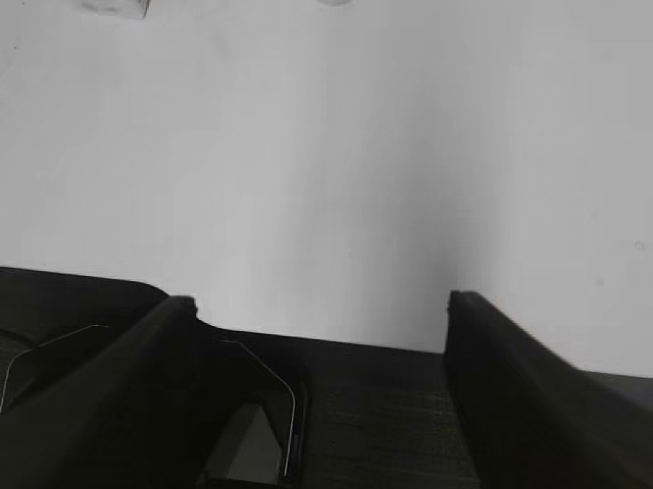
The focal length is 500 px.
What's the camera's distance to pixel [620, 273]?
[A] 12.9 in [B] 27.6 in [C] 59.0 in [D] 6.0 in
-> [A]
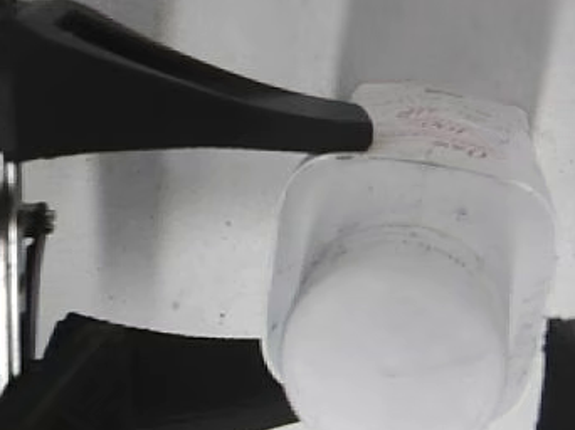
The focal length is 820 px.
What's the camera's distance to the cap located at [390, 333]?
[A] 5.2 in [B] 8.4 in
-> [A]
